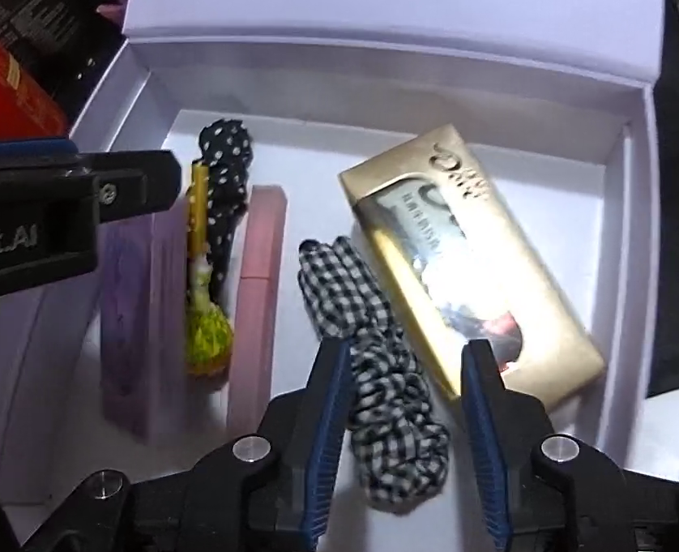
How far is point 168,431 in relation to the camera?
17.8cm

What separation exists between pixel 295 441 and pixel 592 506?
51mm

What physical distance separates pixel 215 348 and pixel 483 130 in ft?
0.436

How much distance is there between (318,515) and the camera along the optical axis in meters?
0.076

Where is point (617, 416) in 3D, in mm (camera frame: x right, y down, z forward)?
(75, 41, 119)

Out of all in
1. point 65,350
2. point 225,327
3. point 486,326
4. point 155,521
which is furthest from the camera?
point 65,350

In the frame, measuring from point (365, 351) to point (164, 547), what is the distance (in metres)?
0.094

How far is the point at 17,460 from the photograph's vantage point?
179mm

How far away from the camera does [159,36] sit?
19.0 cm

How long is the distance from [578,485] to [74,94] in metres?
0.338

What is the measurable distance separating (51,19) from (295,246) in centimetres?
22.0

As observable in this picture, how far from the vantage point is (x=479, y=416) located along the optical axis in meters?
0.092

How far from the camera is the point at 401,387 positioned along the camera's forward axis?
0.495ft

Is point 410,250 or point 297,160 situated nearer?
point 410,250

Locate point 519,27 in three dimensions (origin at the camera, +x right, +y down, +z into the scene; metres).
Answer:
(0.057, -0.080, 0.140)

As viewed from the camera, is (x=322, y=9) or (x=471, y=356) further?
(x=322, y=9)

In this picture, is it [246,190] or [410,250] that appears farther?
[246,190]

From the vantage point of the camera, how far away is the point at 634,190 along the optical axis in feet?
0.455

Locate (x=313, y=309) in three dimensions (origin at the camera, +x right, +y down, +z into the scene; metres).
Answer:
(-0.009, 0.012, 0.177)

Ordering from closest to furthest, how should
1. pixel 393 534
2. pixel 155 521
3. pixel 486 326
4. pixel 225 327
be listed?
1. pixel 155 521
2. pixel 486 326
3. pixel 393 534
4. pixel 225 327

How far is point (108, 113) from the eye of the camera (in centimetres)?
20.0

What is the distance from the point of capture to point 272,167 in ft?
0.713

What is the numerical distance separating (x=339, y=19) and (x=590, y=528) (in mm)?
167
